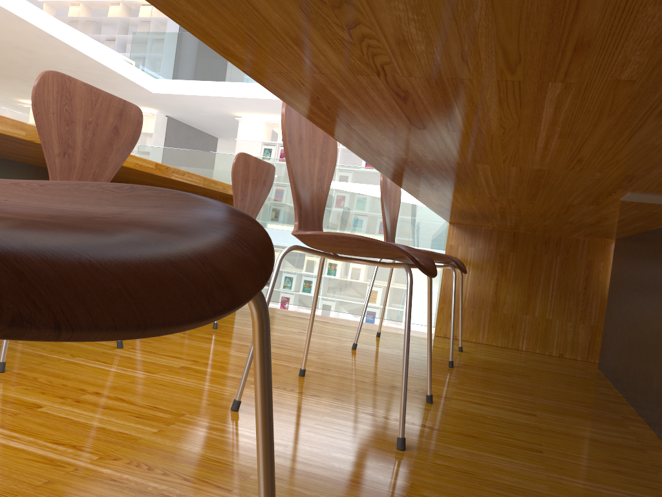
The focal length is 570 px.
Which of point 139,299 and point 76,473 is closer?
point 139,299

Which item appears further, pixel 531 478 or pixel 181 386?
pixel 181 386

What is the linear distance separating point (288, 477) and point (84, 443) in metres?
0.34

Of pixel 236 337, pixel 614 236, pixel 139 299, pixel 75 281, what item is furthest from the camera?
pixel 614 236

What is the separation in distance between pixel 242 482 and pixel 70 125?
3.18 feet

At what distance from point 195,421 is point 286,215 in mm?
2013

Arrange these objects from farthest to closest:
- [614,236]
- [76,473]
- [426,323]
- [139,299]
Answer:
1. [426,323]
2. [614,236]
3. [76,473]
4. [139,299]

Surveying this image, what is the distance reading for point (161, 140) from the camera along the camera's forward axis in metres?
10.4

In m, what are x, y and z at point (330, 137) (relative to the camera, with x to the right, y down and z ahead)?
(0.00, -0.30, 1.54)

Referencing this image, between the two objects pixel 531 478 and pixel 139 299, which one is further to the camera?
pixel 531 478

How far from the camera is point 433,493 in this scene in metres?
0.93

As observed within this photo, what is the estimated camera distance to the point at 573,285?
2640mm

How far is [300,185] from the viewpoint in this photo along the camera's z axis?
133 centimetres

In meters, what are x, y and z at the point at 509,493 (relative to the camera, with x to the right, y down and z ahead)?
(0.30, 0.41, 0.97)

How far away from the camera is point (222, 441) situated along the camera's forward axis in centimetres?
103

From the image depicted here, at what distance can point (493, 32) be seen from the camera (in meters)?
0.45

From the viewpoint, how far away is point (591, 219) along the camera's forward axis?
174 cm

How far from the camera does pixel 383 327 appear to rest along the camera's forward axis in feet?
9.49

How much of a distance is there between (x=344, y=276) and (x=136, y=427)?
2.00 m

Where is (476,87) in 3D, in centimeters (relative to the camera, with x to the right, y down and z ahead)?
(15, -17, 59)

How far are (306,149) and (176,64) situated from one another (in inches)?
323

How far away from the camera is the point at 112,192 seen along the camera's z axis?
0.46 meters

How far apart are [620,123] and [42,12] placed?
777 centimetres
